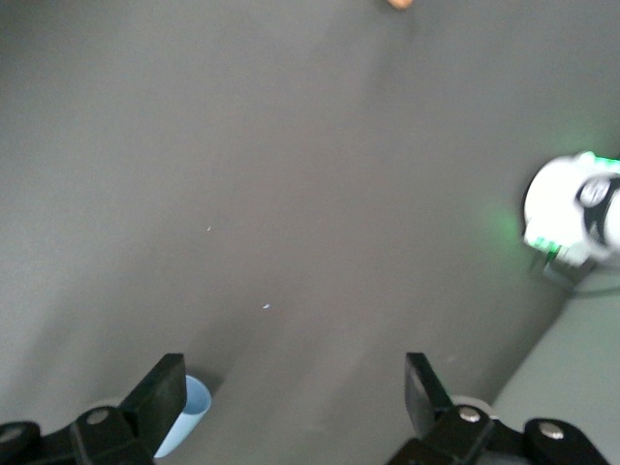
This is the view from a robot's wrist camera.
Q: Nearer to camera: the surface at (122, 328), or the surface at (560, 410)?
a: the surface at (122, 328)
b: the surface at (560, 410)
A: a: the surface at (122, 328)
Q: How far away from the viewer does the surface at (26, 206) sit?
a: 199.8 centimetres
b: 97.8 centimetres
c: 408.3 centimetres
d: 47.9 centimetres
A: d: 47.9 centimetres
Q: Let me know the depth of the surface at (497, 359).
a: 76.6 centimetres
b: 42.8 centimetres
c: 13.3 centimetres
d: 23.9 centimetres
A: a: 76.6 centimetres
